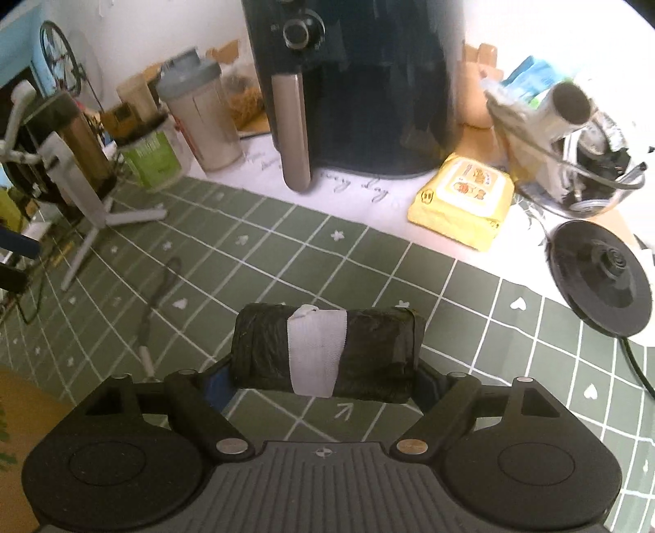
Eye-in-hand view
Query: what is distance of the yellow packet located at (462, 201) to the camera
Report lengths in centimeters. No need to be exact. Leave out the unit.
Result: 27
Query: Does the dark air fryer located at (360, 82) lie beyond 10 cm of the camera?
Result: Yes.
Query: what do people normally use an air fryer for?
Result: it's used for cooking food with hot circulating air.
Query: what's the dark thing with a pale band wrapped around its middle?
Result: it's a roll of black plastic, probably bin bags.
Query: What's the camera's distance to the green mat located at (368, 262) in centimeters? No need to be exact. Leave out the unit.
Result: 29
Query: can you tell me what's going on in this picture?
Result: a gripper is reaching over a green checked mat towards a black roll, with a yellow packet, an air fryer and assorted clutter behind it.
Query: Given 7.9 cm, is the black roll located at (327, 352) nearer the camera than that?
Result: No.
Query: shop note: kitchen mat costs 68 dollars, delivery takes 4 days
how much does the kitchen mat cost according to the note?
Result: the kitchen mat costs 68 dollars.
